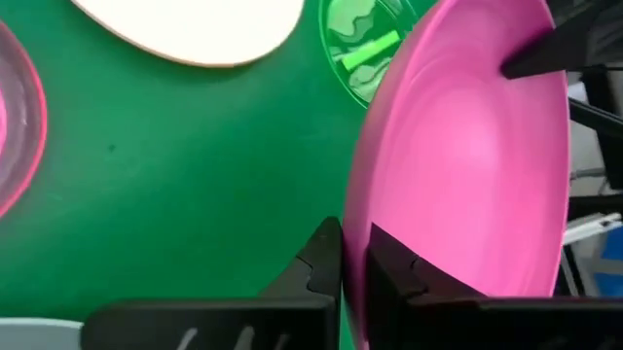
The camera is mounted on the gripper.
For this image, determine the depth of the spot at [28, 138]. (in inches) approx. 6.6 in
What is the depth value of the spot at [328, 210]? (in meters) approx. 0.279 m
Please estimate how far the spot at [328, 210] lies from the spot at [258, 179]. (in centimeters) approx. 7.1 cm
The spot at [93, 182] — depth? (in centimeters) approx. 18.4 cm
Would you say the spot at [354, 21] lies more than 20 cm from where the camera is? yes
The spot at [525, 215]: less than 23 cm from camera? yes
